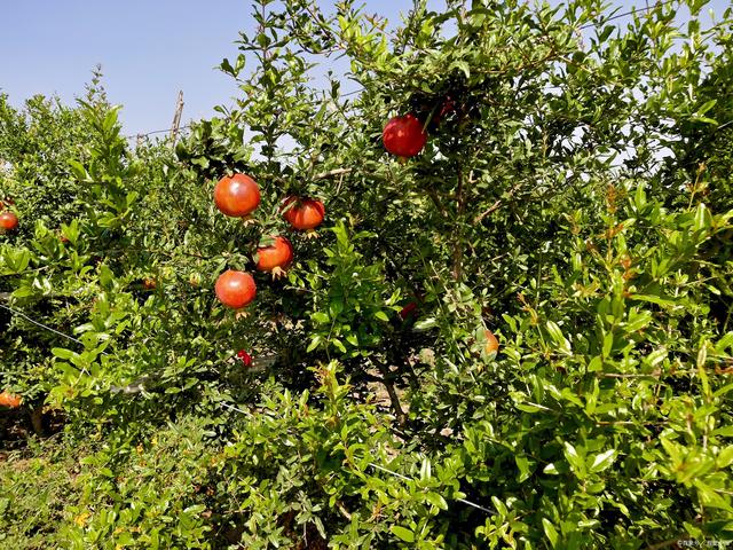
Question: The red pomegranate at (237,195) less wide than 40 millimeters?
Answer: no

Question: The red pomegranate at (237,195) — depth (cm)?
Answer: approximately 99.1 centimeters

